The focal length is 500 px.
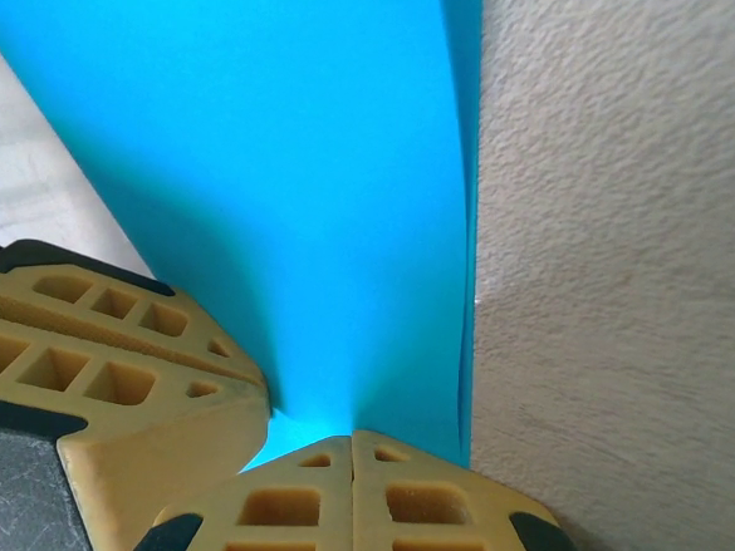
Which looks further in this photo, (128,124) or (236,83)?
(128,124)

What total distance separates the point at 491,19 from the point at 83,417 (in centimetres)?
8.2

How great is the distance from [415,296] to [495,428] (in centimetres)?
2.1

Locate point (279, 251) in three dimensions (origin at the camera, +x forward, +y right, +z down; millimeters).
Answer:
(85, -15, -4)

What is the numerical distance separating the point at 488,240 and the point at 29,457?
0.075 m

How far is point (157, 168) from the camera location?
10.0cm

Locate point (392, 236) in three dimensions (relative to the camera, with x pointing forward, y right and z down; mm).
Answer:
(65, 3, -5)

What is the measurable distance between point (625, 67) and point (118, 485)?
0.297 ft

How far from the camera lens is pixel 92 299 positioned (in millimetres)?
107

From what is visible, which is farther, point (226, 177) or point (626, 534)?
point (226, 177)

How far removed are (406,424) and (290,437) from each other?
4.4 centimetres

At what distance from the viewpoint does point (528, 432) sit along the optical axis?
6.3 centimetres

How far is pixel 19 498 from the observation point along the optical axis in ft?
0.255

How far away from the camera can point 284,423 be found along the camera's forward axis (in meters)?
0.113

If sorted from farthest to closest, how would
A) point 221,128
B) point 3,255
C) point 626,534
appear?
point 3,255 > point 221,128 > point 626,534

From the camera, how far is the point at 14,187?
10.01 inches

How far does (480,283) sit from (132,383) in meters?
0.071

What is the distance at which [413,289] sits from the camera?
67 mm

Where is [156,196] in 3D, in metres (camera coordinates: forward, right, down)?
(0.108, -0.047, -0.018)

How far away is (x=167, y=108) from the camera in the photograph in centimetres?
8.6

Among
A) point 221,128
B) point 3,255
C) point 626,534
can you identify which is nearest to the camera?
point 626,534

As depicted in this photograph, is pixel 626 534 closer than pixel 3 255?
Yes

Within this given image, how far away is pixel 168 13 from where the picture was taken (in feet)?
0.243
